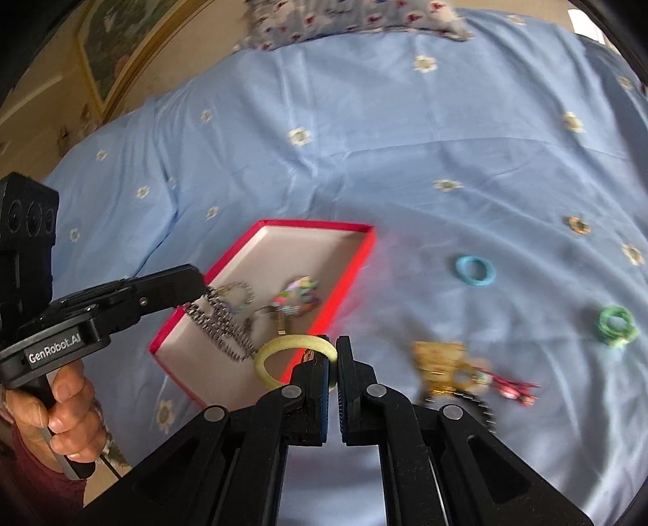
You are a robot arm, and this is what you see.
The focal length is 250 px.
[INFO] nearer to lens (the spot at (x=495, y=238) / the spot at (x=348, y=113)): The spot at (x=495, y=238).
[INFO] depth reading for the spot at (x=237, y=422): 6.6cm.
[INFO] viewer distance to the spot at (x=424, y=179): 37.8cm.
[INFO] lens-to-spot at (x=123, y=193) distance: 60.9cm.
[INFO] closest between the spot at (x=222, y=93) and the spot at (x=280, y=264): The spot at (x=280, y=264).
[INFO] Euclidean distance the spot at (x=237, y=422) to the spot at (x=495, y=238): 29.2cm.
